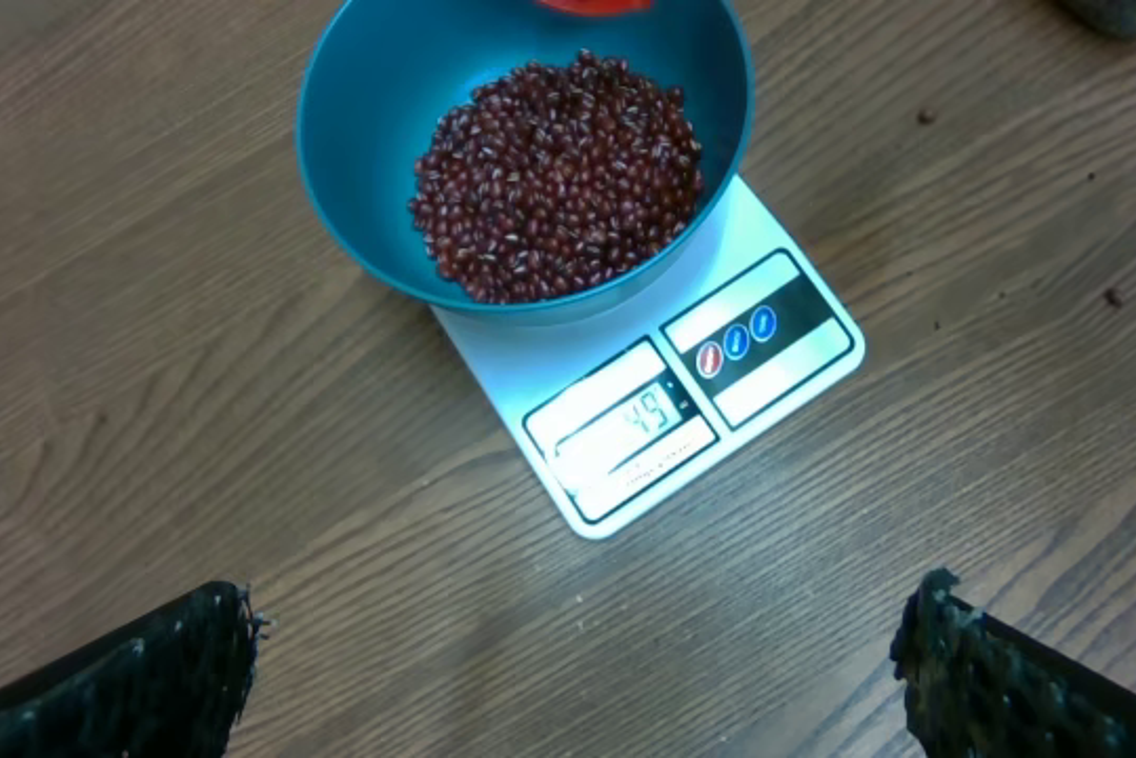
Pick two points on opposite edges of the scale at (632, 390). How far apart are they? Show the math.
Real size: about 15.3 cm
Edge pixels: (509, 431), (798, 246)
Size in pixels = sqrt((798 - 509)^2 + (431 - 246)^2) = 343 px
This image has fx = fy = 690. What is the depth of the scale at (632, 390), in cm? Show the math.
Depth = focal length * real size / size in pixels = 690 * 15.3 / 343 = 30.8 cm
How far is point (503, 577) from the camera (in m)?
0.303
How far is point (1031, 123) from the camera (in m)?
0.333
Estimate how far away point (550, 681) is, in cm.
28.9
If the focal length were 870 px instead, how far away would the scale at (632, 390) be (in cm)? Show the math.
Depth = focal length * real size / size in pixels = 870 * 15.3 / 343 = 38.8 cm
